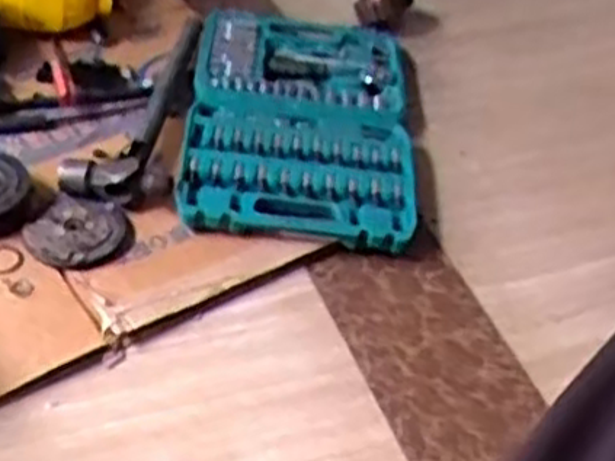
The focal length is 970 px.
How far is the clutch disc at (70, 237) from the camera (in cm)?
96.0
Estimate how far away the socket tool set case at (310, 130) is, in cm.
108.3
